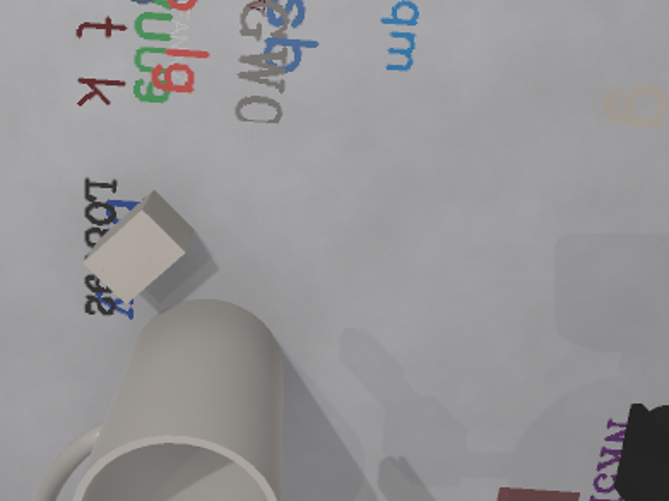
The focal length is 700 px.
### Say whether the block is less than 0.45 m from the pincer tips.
yes

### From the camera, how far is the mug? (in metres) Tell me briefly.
Depth: 0.309 m.

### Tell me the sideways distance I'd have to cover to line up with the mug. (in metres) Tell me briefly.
0.042 m to the left to line up with the mug.

